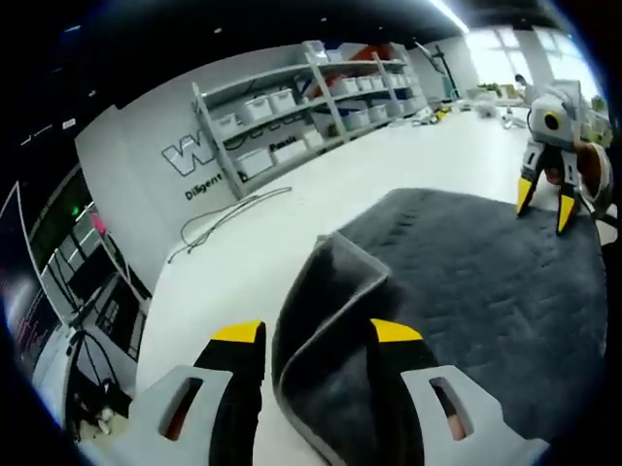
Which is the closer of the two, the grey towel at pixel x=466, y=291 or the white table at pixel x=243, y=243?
The grey towel.
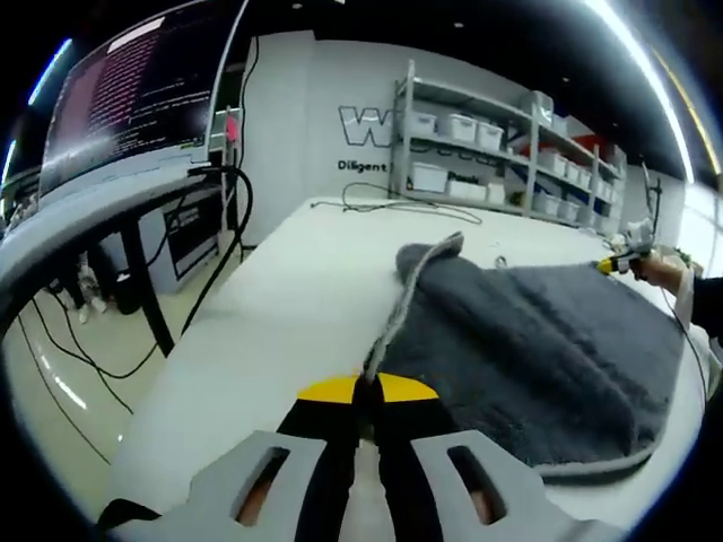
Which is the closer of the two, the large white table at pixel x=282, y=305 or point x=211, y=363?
Point x=211, y=363.
